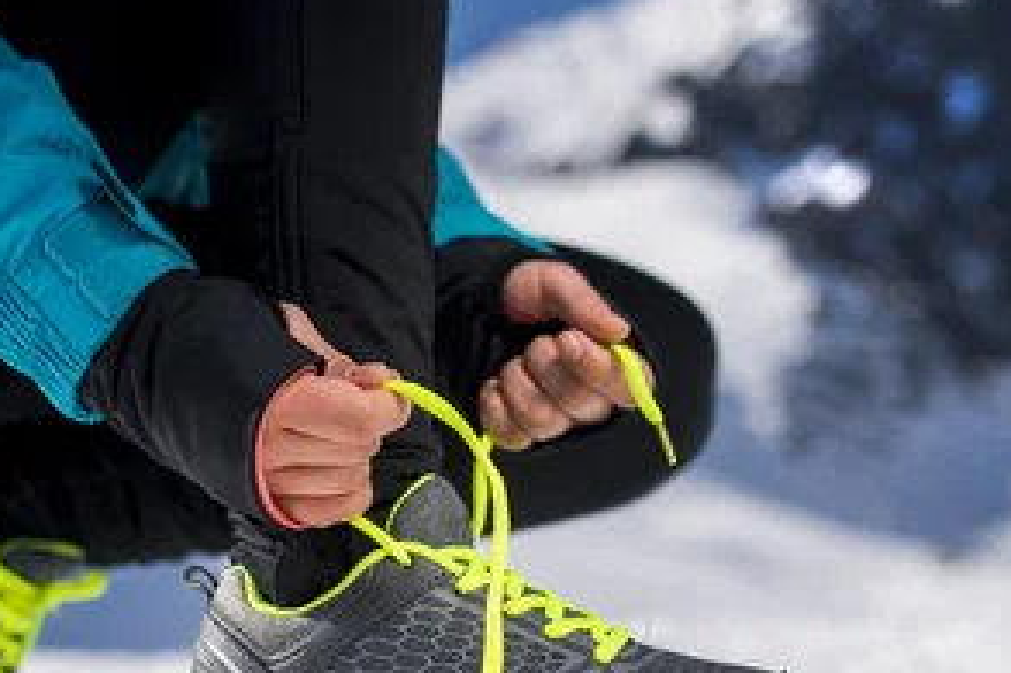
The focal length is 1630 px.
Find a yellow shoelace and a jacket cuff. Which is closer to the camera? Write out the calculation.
Yellow shoelace: at (502, 526), depth: about 72.1 cm
Jacket cuff: at (198, 381), depth: about 62.5 cm
Comparison: 62.5 < 72.1
Closer to the camera: jacket cuff
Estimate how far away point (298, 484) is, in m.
0.638
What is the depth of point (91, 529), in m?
0.999
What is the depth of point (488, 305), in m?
0.925
